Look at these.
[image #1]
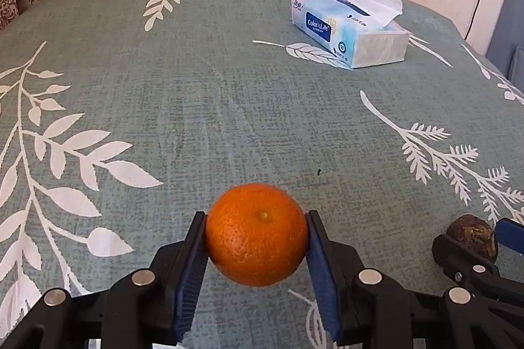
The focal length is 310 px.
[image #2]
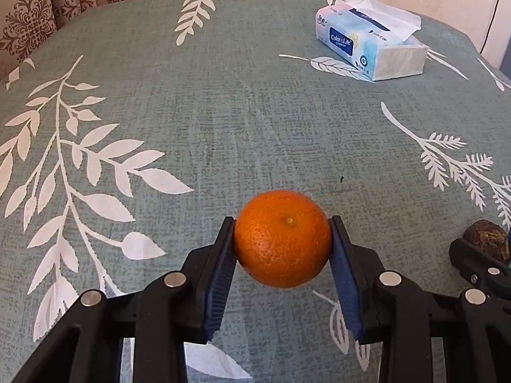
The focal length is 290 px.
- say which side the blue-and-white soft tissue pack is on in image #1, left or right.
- Right.
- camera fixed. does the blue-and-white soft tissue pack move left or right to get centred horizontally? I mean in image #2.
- Left.
